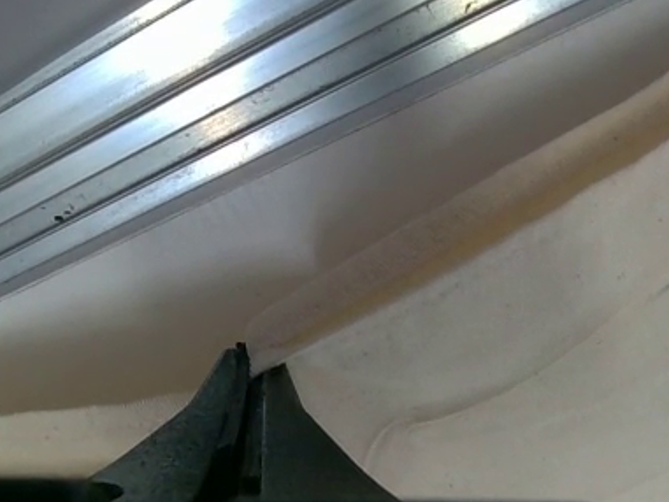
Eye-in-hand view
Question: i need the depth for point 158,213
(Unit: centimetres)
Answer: Approximately 19.9cm

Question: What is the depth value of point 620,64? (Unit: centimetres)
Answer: Approximately 18.2cm

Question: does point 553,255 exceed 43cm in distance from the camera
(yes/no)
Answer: No

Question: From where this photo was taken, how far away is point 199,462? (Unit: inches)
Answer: Approximately 3.2in

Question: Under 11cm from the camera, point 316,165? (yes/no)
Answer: No

